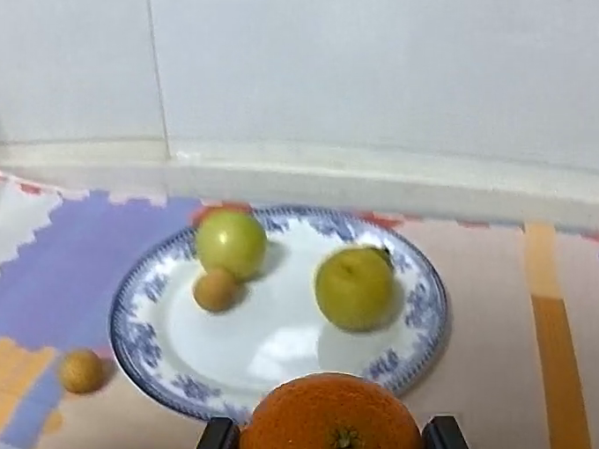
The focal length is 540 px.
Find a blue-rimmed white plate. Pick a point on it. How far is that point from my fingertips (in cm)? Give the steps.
Where the fingertips would meet: at (336, 434), depth ≈ 12.9 cm
Blue-rimmed white plate: at (417, 349), depth ≈ 31.3 cm
Ahead = object depth − fingertip depth = 31.3 − 12.9 = 18.4 cm
Right of the fingertips ≈ 4.9 cm
Down from the fingertips ≈ 0.1 cm
Distance = √(ahead² + right² + down²) = √(18.4² + 4.9² + 0.1²) = 19.0 cm
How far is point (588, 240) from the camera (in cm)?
40.5
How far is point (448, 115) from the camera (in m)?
0.397
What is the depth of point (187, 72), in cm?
41.3
